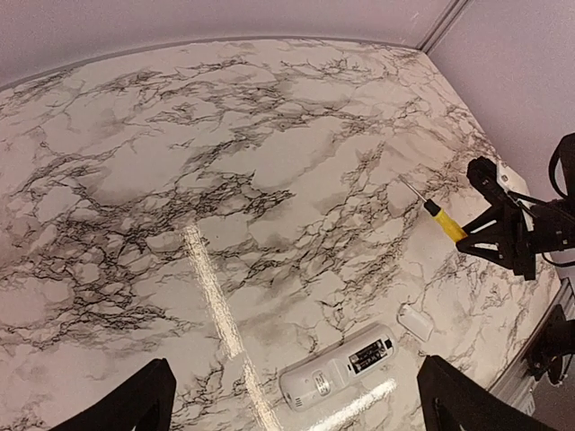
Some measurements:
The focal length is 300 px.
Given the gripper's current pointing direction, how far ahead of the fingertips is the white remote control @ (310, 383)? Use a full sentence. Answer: Along the gripper's pointing direction, the white remote control @ (310, 383) lies ahead of the fingertips by 0.119 metres.
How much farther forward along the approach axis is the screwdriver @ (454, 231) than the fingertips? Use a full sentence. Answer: The approach depth from the fingertips to the screwdriver is about 0.244 metres.
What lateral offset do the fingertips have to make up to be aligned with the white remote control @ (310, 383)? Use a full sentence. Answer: Relative to the jaws, the side-to-side position of the white remote control @ (310, 383) is 0.015 metres to the right.
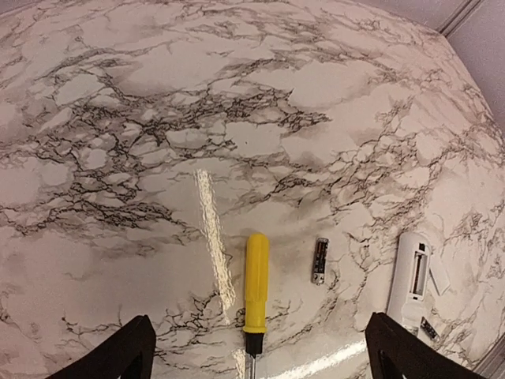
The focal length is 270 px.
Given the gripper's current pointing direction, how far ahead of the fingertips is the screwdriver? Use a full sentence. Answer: Along the gripper's pointing direction, the screwdriver lies ahead of the fingertips by 0.110 metres.
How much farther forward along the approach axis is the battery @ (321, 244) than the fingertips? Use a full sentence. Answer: The approach depth from the fingertips to the battery @ (321, 244) is about 0.133 metres.
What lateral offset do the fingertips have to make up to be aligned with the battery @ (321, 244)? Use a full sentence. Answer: Relative to the jaws, the side-to-side position of the battery @ (321, 244) is 0.057 metres to the right.
